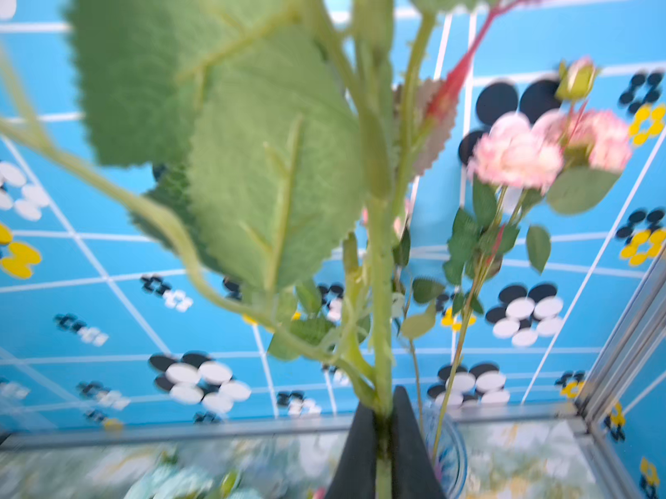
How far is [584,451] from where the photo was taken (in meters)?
0.436

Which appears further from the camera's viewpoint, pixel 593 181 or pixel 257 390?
pixel 257 390

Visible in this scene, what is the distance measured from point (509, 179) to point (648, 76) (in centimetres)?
17.2

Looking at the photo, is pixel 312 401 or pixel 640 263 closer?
pixel 640 263

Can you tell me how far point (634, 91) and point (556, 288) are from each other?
24.5 cm

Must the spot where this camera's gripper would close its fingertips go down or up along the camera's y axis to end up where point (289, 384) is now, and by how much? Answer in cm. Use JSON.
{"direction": "down", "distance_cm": 19.1}

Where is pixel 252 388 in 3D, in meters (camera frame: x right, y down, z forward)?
(-0.148, 0.249, 0.570)

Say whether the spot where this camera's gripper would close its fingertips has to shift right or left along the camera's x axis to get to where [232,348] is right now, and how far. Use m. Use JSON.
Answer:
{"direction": "left", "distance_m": 0.180}

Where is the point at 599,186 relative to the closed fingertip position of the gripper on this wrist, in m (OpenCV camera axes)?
(0.212, -0.099, 0.111)

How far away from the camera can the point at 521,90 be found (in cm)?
24.3

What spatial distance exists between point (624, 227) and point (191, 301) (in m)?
0.602

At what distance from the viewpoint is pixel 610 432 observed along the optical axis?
45.8cm

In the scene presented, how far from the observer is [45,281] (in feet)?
1.481

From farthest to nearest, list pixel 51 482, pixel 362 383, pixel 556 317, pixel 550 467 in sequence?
pixel 51 482
pixel 550 467
pixel 556 317
pixel 362 383

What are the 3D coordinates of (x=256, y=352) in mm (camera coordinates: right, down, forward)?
(-127, 167, 512)

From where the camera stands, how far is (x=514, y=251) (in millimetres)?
341

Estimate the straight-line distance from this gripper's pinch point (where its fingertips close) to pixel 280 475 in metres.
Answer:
0.527

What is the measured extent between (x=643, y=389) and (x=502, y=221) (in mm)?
427

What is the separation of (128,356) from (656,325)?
32.90 inches

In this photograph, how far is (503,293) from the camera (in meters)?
0.382

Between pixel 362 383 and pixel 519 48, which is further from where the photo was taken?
pixel 519 48

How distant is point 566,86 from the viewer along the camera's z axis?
0.226 m

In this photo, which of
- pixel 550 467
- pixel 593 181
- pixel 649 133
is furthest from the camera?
pixel 550 467

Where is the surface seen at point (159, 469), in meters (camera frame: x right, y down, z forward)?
(-0.274, 0.331, 0.504)

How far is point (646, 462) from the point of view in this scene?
39.0 cm

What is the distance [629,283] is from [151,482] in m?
0.782

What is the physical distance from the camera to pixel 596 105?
238 mm
